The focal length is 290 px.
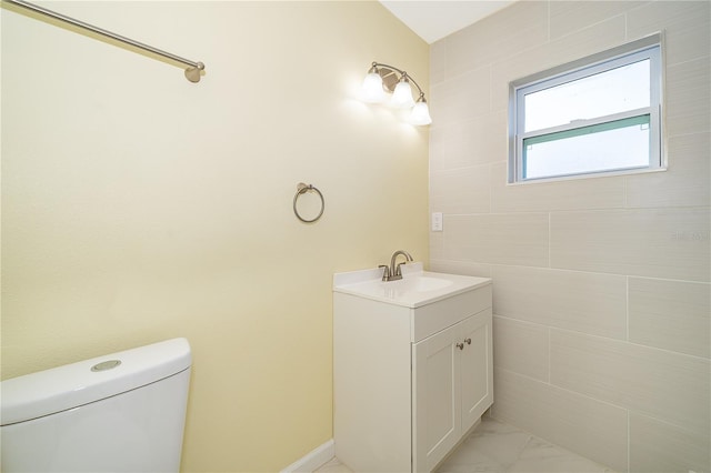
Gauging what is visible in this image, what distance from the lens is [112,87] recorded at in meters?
0.84

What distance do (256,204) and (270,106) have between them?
41cm

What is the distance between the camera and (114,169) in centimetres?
85

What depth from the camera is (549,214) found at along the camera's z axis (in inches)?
59.5

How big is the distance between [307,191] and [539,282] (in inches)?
51.1

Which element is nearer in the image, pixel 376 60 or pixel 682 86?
pixel 682 86

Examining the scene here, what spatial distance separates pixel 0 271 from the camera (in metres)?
0.70

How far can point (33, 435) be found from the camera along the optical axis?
609 millimetres

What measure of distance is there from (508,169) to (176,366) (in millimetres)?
1769

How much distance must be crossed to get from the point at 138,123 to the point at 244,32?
55cm

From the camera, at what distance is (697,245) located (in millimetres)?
1149

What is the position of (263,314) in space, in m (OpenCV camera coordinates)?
(-0.37, 0.31, 1.16)

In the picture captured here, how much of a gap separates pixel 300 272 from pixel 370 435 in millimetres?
755

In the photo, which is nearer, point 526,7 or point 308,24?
point 308,24

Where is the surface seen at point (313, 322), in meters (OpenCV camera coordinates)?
(-0.19, 0.39, 1.33)

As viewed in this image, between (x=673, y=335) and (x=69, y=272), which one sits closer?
(x=69, y=272)

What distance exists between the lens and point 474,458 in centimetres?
143

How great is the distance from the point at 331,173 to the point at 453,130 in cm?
97

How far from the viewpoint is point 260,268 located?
1.15m

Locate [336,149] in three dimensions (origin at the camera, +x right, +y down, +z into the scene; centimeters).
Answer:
(-10, -43, 142)

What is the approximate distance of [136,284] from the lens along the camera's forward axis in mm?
878

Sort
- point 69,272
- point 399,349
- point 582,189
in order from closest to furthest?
1. point 69,272
2. point 399,349
3. point 582,189

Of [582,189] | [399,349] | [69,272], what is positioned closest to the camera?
[69,272]
